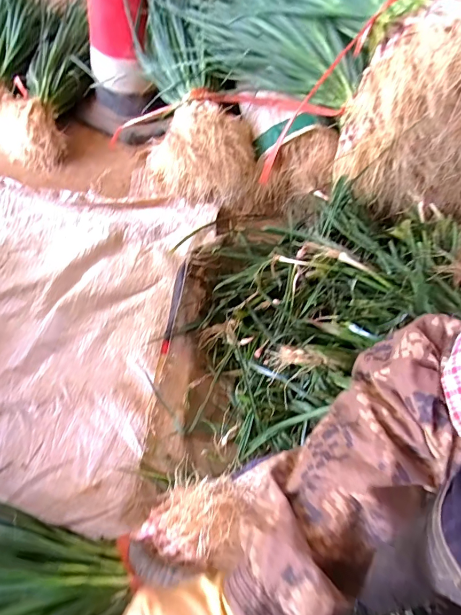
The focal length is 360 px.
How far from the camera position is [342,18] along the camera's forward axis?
0.668m

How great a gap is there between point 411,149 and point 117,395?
0.634m

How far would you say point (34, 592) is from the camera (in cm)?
35.4

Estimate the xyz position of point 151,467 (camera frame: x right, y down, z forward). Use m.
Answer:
(-0.124, 0.250, 0.542)

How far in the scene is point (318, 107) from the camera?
716 mm

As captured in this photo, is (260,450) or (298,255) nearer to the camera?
(260,450)

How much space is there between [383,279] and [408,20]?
37.5 centimetres

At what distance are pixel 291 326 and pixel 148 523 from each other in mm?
372

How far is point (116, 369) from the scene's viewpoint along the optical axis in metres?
0.631

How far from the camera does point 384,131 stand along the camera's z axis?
625 mm

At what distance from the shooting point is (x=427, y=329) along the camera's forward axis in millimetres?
316

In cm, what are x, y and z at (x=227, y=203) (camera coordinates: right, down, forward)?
(-1.1, -23.4, 85.6)

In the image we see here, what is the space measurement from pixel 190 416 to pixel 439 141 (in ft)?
1.972

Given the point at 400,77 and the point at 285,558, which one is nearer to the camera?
the point at 285,558

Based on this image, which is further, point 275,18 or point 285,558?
point 275,18

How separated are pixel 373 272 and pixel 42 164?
76.4 cm

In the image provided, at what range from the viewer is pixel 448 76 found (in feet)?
1.831

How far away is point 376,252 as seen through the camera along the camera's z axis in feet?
1.934

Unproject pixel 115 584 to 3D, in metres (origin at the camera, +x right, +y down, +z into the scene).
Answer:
(-0.135, 0.325, 0.395)

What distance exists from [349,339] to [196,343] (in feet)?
0.828

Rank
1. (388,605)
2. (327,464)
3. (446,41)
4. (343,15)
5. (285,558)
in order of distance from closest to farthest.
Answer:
(285,558) → (327,464) → (388,605) → (446,41) → (343,15)

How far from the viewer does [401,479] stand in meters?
0.265

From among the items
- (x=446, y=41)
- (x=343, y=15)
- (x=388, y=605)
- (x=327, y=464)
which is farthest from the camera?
(x=343, y=15)
